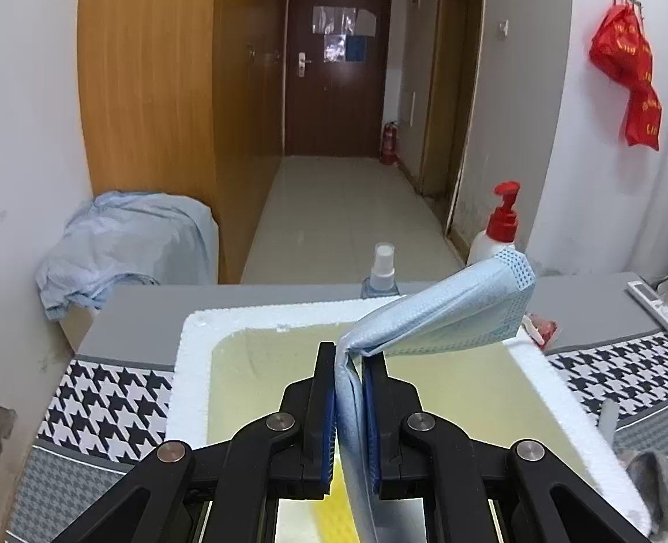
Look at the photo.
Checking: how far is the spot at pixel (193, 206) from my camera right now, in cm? About 122.8 centimetres
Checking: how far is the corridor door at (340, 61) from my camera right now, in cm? About 316.0 centimetres
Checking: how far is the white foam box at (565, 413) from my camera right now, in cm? About 12.6 centimetres
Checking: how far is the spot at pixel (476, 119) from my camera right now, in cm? About 175.1 centimetres
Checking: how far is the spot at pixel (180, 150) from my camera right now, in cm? About 118.8 centimetres
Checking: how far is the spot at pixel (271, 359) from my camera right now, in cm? About 18.6 centimetres
